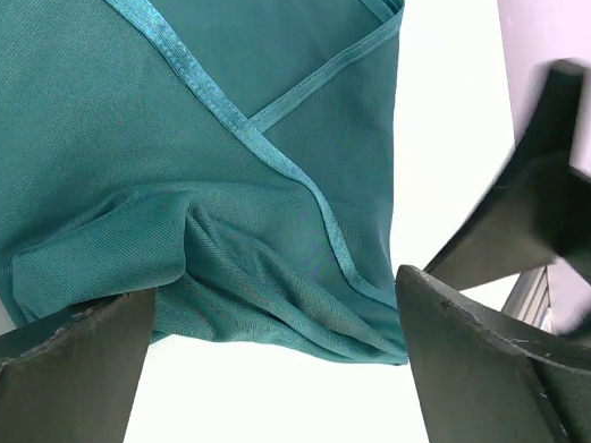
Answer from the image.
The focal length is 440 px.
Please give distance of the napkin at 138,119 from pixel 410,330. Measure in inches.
4.4
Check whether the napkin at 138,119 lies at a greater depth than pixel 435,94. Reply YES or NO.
NO
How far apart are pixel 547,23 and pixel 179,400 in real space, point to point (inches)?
25.6
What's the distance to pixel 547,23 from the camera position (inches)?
23.1
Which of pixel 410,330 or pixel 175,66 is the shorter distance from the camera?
pixel 410,330
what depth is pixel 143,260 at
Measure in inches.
5.3
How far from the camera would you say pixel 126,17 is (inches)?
5.8
